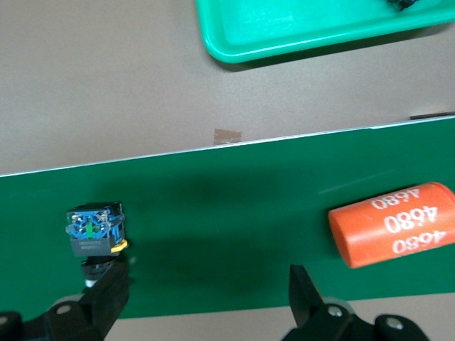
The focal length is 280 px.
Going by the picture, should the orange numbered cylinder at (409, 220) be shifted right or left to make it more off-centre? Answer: right
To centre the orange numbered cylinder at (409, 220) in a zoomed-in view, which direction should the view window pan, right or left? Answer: right
